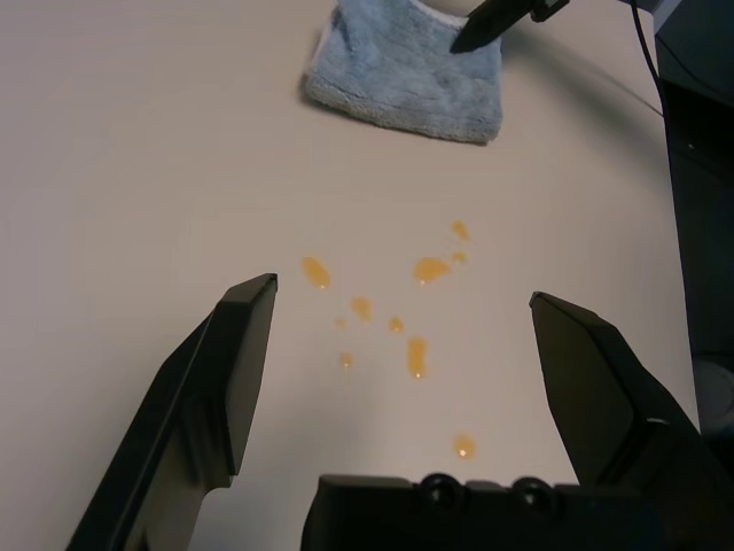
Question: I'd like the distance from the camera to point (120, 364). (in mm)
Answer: 223 mm.

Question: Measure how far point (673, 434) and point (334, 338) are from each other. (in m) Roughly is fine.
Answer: 0.19 m.

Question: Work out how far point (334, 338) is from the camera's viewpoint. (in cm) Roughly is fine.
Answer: 25 cm.

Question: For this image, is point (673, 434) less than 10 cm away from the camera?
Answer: Yep.

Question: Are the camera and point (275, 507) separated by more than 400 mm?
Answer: Nope.

